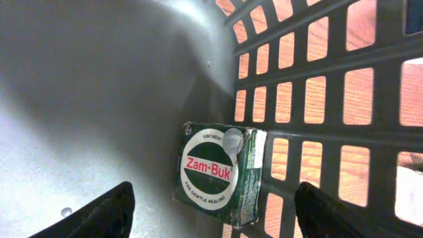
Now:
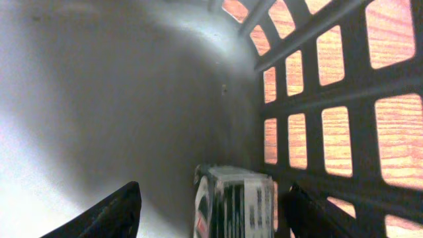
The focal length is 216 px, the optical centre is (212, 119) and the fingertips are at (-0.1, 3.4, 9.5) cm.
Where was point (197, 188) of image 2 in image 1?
[188, 139]
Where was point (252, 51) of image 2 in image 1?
[233, 39]
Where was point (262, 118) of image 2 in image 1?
[235, 90]
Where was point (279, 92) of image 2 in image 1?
[250, 72]
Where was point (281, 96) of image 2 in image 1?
[252, 74]
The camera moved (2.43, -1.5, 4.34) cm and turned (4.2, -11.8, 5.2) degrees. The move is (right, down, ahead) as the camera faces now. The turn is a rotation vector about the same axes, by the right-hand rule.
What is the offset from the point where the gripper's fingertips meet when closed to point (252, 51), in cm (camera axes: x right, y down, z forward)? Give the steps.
In image 1: (233, 39)
Lens distortion: small
With the camera's turn undone = (233, 39) rotated by (-4.2, 11.8, -5.2) degrees = (271, 50)
Shift in x = 271 - 252 = 19 px
Pixels from centre = 271 - 212 = 59 px
Depth = (focal length * move right - pixels from centre * move ahead) / shift = (216 * 2.43 - 59 * 4.34) / 19 = (524.88 - 256.06) / 19 = 268.82 / 19 = 14.1 cm
Right of the camera = (x - centre x) * depth / focal length = (252 - 212) * 14.1 / 216 = 2.6 cm
Down from the camera = (y - centre y) * depth / focal length = (51 - 119) * 14.1 / 216 = -4.4 cm
From the fingertips = (right, down, depth) - fingertips = (2.6, -4.4, 14.1) - (-0.1, 3.4, 9.5) = (2.7, -7.8, 4.6) cm
Between the fingers? no
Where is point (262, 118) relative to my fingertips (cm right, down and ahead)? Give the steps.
In image 1: (235, 90)
Lens distortion: small
With the camera's turn undone = (235, 90) rotated by (-4.2, 11.8, -5.2) degrees = (279, 101)
Shift in x = 279 - 262 = 17 px
Pixels from centre = 279 - 212 = 67 px
Depth = (focal length * move right - pixels from centre * move ahead) / shift = (216 * 2.43 - 67 * 4.34) / 17 = (524.88 - 290.78) / 17 = 234.1 / 17 = 13.8 cm
Right of the camera = (x - centre x) * depth / focal length = (262 - 212) * 13.8 / 216 = 3.2 cm
Down from the camera = (y - centre y) * depth / focal length = (118 - 119) * 13.8 / 216 = -0.1 cm
From the fingertips = (right, down, depth) - fingertips = (3.2, -0.1, 13.8) - (-0.1, 3.4, 9.5) = (3.3, -3.5, 4.3) cm
Between the fingers? no
